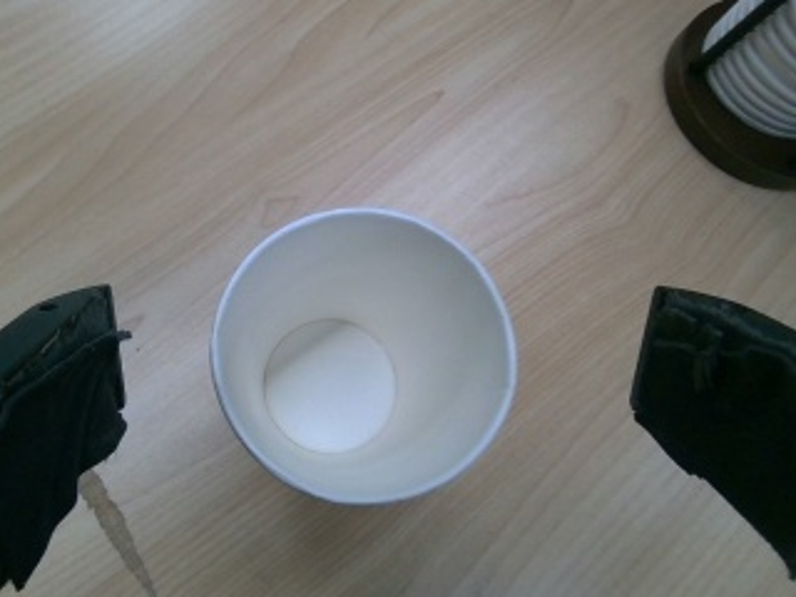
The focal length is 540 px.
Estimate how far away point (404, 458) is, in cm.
15.7
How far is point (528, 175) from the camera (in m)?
0.254
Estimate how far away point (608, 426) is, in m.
0.224
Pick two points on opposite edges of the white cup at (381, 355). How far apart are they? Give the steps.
Actual size ~ 7.4 cm
Opposite edges: (212, 355), (513, 355)
Size in the image = 513 - 212 = 301 px
